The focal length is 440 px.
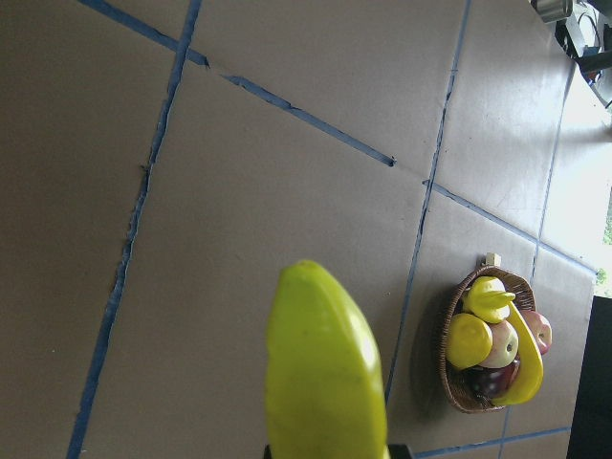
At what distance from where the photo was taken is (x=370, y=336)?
15.6 centimetres

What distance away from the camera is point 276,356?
149 millimetres

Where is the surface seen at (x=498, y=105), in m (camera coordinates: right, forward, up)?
(0.326, 0.755, 0.215)

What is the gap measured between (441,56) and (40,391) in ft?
2.029

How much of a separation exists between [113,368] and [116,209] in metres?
0.131

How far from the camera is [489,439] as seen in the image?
81.6 centimetres

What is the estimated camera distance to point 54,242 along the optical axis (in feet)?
1.091

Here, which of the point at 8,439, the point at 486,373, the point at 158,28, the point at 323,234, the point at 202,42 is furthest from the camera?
the point at 486,373

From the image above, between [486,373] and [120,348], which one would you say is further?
[486,373]

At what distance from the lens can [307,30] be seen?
0.474 meters

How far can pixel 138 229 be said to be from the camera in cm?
37.2

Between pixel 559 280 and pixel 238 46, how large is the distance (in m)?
0.898

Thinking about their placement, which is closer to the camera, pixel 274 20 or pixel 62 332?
pixel 62 332

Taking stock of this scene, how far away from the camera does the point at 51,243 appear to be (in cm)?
33.1

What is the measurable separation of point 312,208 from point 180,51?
8.18 inches

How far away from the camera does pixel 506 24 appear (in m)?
0.751

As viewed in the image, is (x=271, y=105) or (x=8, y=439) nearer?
(x=8, y=439)

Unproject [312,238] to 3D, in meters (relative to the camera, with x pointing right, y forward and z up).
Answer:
(0.006, 0.501, -0.007)

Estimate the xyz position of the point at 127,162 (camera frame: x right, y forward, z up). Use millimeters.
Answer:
(-146, 363, 57)

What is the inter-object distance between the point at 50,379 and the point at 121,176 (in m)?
0.165

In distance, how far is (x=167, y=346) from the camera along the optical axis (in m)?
0.397

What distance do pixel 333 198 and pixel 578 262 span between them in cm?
83.0

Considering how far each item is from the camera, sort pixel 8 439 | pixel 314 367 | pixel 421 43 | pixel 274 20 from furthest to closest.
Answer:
1. pixel 421 43
2. pixel 274 20
3. pixel 8 439
4. pixel 314 367
